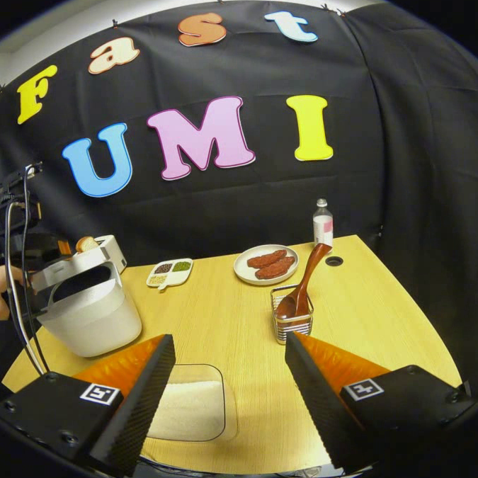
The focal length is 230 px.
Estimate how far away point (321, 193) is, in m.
0.85
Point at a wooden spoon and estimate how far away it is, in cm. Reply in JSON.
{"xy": [305, 275], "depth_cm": 43.3}
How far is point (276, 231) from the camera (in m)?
0.93
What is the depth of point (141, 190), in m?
0.84
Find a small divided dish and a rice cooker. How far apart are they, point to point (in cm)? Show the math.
Small divided dish: at (169, 272), depth ≈ 77.7 cm
Rice cooker: at (91, 321), depth ≈ 40.1 cm
Gap in the image plane ≈ 11.8 cm
Depth gap = 77.7 - 40.1 = 37.6 cm
Total distance = √(gap in the image plane² + depth gap²) = √(11.8² + 37.6²) = 39.4 cm
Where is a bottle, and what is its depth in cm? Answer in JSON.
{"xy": [323, 229], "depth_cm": 65.4}
